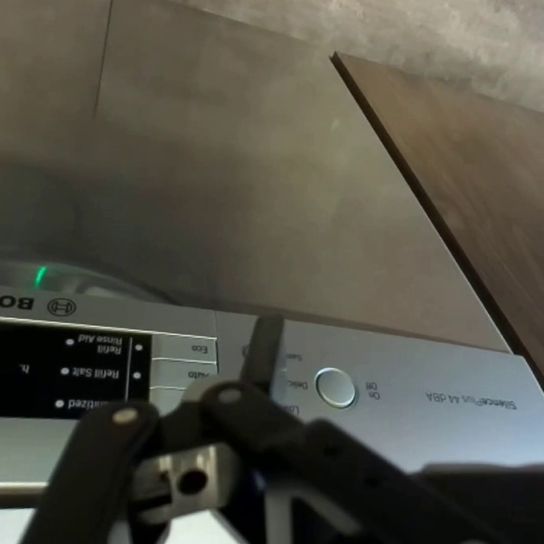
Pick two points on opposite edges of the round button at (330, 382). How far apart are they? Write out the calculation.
Actual size ≈ 2.3 cm
Opposite edges: (319, 371), (351, 403)
Size in pixels = √((351 − 319)² + (403 − 371)²) = 45 px
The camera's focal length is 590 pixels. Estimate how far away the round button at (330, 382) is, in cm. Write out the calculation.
Distance = focal length × actual size / size in pixels = 590 × 2.3 / 45 = 30.2 cm
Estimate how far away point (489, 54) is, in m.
1.02
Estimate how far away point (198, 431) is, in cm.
11.1
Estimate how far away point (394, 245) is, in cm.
44.5
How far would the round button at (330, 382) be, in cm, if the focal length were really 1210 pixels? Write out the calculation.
Distance = focal length × actual size / size in pixels = 1210 × 2.3 / 45 = 61.8 cm
